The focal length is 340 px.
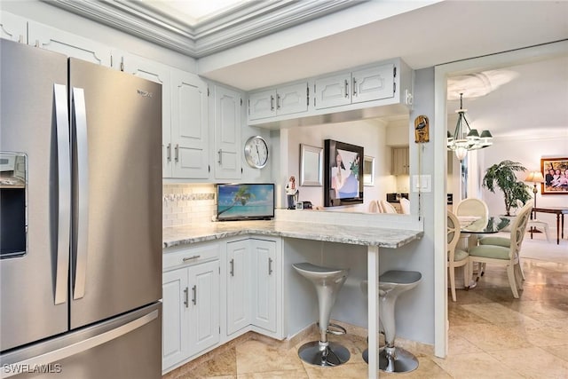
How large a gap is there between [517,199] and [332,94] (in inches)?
266

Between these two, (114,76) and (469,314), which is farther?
(469,314)

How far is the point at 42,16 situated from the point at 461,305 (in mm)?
4197

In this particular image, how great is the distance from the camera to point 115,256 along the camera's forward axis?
56.2 inches

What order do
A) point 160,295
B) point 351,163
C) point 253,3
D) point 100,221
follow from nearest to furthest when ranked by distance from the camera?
point 100,221 → point 160,295 → point 253,3 → point 351,163

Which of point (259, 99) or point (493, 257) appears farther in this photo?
point (493, 257)

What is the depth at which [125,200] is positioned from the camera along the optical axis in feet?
4.81

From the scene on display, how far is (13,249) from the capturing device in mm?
1162

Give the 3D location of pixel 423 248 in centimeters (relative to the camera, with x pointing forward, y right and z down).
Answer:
(259, 105, 45)

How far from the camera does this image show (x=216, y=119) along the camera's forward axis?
290 cm

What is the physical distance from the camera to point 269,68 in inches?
102

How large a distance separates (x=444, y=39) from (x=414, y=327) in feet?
6.68

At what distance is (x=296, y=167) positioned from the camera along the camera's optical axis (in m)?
3.71

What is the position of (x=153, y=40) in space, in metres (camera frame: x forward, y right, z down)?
(2.38, -0.90, -1.04)

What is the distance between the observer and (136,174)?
151 cm

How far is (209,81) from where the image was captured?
285cm

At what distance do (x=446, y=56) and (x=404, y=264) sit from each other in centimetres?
153

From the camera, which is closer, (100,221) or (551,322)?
(100,221)

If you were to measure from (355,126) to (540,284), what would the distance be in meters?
3.16

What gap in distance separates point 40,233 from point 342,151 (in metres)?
3.88

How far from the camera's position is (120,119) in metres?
1.43

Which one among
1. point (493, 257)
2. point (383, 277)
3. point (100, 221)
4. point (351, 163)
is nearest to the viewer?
point (100, 221)

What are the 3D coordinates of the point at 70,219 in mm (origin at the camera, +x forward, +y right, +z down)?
(1258, -782, 111)
